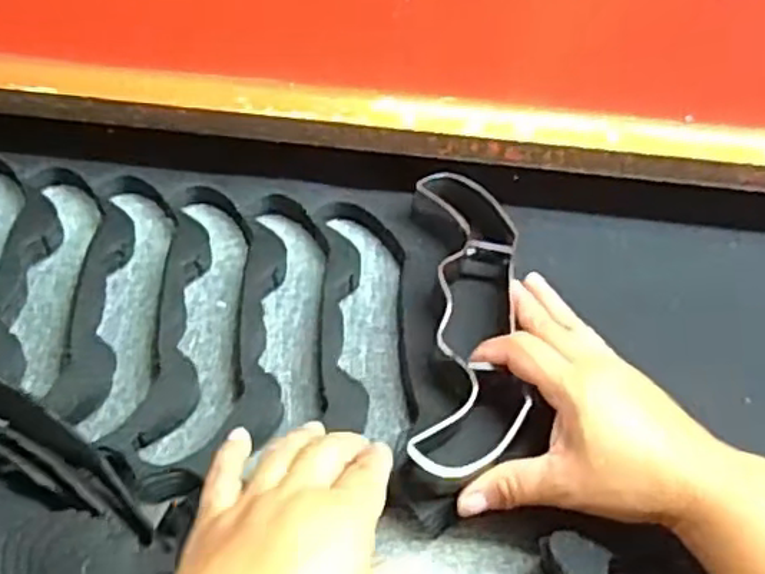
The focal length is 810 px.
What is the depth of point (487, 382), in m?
0.463
